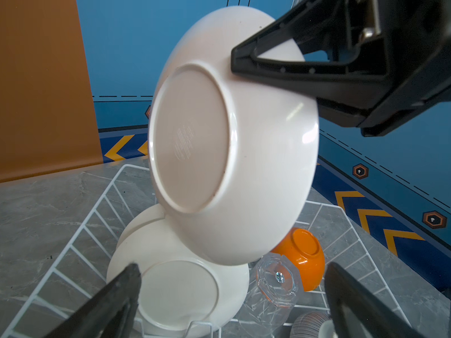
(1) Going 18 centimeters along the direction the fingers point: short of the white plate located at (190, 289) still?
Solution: no
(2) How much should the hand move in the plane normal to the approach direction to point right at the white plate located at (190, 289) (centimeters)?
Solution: Go 5.0 centimeters to the left and 14.0 centimeters down.
